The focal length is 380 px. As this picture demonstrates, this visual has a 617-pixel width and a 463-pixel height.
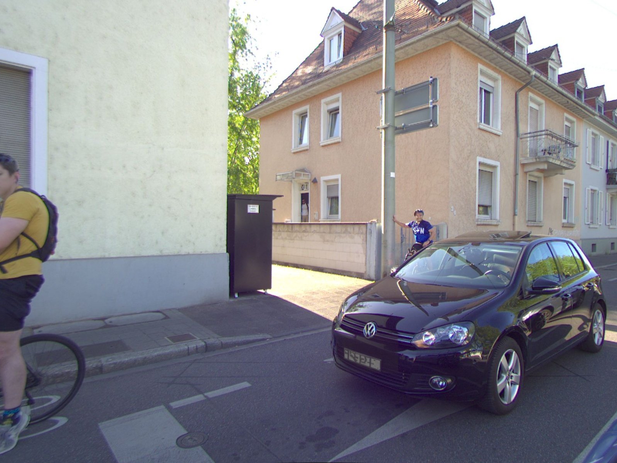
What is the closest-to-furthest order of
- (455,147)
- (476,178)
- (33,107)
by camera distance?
(33,107) < (455,147) < (476,178)

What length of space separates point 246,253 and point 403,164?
7827 mm

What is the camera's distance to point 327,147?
16.6m

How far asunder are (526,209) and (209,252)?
13.7 m

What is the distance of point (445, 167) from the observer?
12.0 metres

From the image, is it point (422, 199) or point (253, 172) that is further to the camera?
point (253, 172)

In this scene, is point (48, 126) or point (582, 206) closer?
point (48, 126)

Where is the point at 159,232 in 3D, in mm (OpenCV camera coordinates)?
(-2510, 20, 6536)

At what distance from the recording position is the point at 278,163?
1966 centimetres

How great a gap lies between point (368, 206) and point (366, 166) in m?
1.47

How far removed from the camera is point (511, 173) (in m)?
14.5

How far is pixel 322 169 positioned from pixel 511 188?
7.63 m

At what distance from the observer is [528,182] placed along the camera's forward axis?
15497 millimetres

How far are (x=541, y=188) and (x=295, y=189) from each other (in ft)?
36.6

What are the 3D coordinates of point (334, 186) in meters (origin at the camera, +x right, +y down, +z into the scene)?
(1.12, -1.89, 16.61)

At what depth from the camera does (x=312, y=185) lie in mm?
17429

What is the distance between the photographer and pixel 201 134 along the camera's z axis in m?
6.96

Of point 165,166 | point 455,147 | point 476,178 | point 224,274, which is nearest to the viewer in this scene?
point 165,166

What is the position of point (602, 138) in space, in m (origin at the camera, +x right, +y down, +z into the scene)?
(17.13, -5.22, 21.65)

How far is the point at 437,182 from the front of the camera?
12295mm

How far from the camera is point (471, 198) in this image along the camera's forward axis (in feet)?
41.8

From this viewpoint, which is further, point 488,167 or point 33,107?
point 488,167

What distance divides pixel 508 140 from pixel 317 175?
7.82 metres
